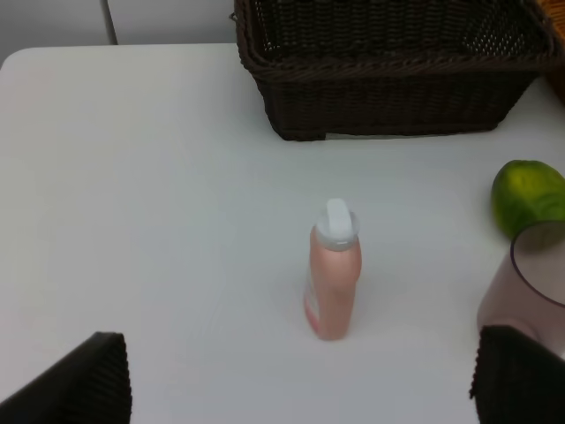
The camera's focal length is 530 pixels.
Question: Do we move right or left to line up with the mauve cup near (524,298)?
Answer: right

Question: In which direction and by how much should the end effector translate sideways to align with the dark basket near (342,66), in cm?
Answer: right: 4.5 cm

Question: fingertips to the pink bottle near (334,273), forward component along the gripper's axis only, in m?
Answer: 0.197 m

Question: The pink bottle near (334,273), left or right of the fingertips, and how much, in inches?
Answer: right: 1.1 in

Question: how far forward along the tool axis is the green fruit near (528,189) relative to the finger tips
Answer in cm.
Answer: 30.6 cm

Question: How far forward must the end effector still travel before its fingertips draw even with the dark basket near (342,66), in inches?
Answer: 14.2 in

